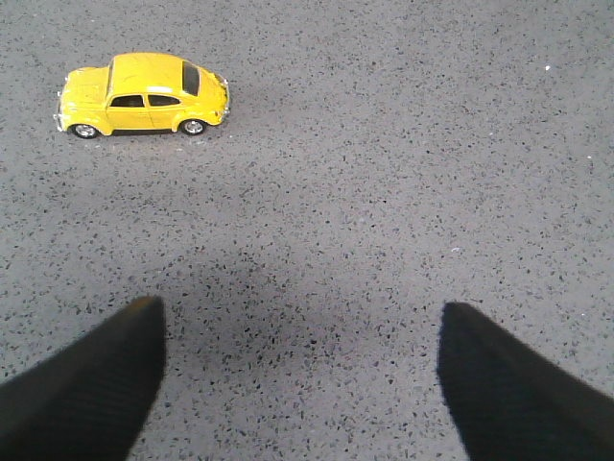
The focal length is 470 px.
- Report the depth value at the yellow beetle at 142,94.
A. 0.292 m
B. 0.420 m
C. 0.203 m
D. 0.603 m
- A.
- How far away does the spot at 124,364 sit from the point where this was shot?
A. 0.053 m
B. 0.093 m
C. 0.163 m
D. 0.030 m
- B.
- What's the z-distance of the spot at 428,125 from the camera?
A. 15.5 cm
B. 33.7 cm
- B.
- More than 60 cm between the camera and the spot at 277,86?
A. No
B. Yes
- A.
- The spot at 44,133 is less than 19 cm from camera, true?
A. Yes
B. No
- B.
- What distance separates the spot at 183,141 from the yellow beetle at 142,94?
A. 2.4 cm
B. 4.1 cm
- B.
